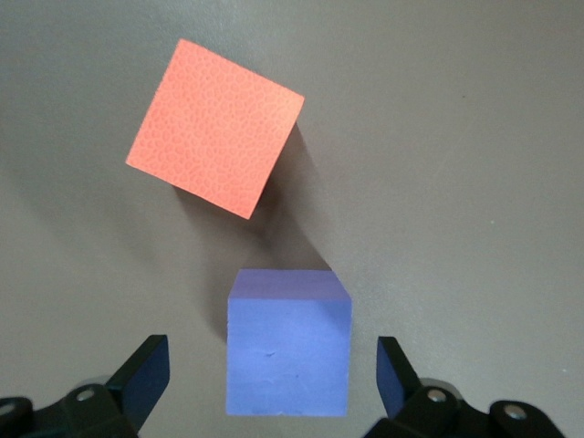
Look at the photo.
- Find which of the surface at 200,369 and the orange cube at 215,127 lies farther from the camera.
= surface at 200,369
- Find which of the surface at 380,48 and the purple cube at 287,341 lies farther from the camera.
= surface at 380,48
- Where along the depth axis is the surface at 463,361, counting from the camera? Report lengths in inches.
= 9.5
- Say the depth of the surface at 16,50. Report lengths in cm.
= 20.2
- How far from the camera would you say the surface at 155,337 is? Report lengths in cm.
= 14.5
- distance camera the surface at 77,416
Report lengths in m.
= 0.094
